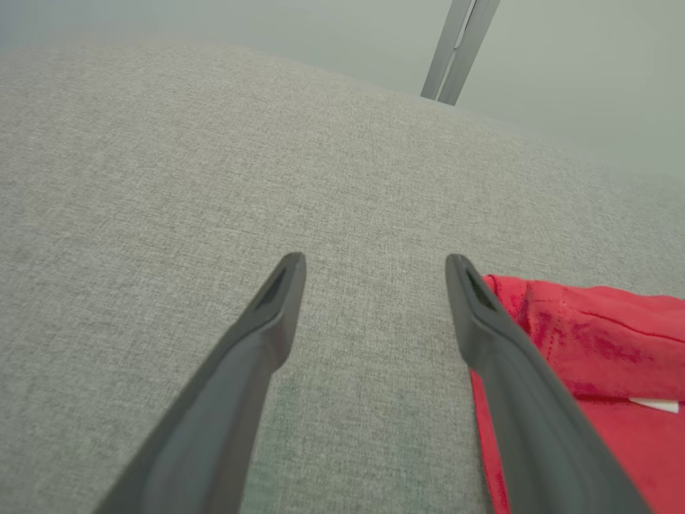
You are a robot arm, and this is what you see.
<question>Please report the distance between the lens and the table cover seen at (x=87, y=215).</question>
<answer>Its depth is about 7.1 inches.</answer>
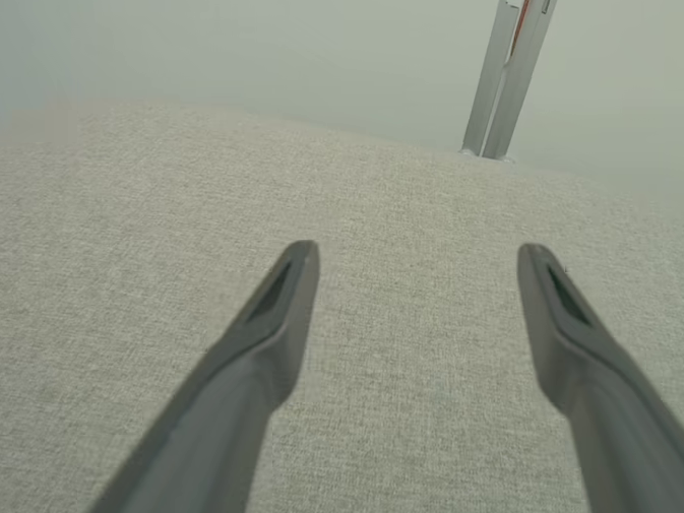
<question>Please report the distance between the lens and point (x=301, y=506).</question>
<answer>Its depth is about 7.6 inches.</answer>
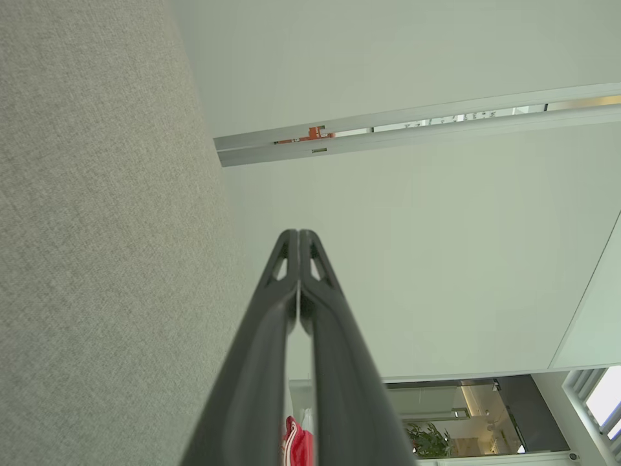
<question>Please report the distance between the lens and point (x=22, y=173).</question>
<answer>Its depth is about 5.5 inches.</answer>
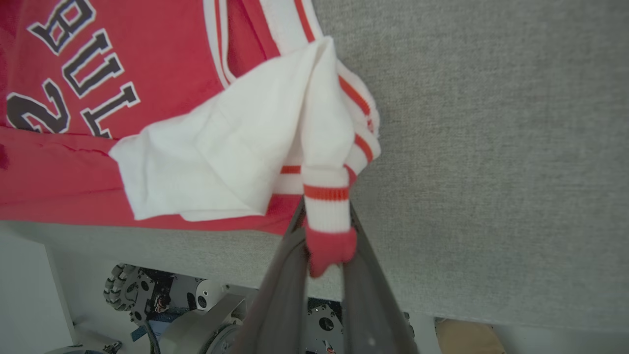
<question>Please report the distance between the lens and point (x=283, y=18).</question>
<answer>Its depth is about 4.4 inches.</answer>
